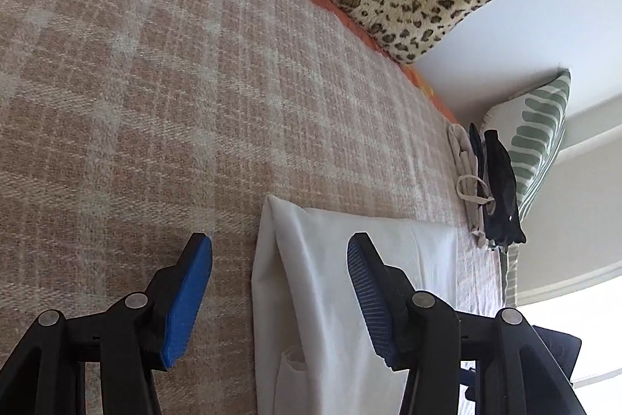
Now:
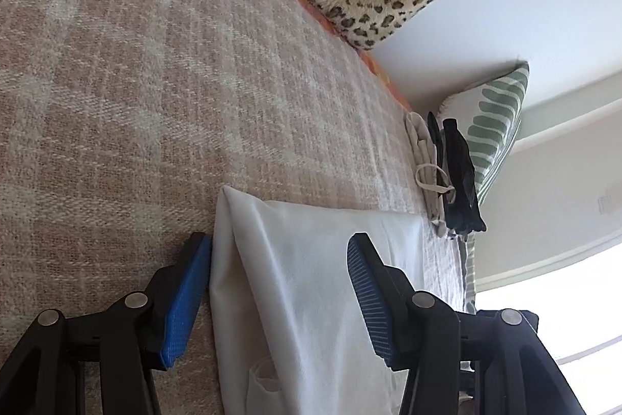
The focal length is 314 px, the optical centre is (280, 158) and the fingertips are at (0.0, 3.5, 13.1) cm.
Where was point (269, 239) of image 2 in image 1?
[305, 241]
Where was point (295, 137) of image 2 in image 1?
[336, 151]
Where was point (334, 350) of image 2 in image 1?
[358, 344]
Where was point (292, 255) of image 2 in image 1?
[324, 256]
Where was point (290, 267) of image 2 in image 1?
[322, 267]
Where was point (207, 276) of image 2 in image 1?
[249, 271]
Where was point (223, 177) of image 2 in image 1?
[269, 187]
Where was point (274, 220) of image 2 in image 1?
[310, 225]
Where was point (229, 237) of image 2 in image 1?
[271, 237]
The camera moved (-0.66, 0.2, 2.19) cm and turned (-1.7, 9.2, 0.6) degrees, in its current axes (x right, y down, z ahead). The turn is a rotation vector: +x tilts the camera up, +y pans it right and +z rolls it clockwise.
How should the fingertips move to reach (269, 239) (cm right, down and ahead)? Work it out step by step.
Same point in image 1: (305, 241)
Lens distortion: too large to triangulate
Depth ≈ 12.0 cm
Right of the camera = (x - centre x) * depth / focal length = (269 - 280) * 12.0 / 314 = -0.4 cm
Down from the camera = (y - centre y) * depth / focal length = (239 - 158) * 12.0 / 314 = 3.1 cm
Offset = (right, down, depth) - fingertips = (-0.4, 3.1, 12.0) - (0.0, 3.5, 13.1) = (-0.4, -0.4, -1.1) cm
Between the fingers? yes
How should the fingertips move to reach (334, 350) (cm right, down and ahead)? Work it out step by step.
Same point in image 1: (358, 344)
Lens distortion: too large to triangulate
Depth ≈ 12.9 cm
Right of the camera ≈ 2.6 cm
Down from the camera ≈ 9.2 cm
Offset = (right, down, depth) - fingertips = (2.6, 9.2, 12.9) - (0.0, 3.5, 13.1) = (2.6, 5.7, -0.2) cm
Between the fingers? no
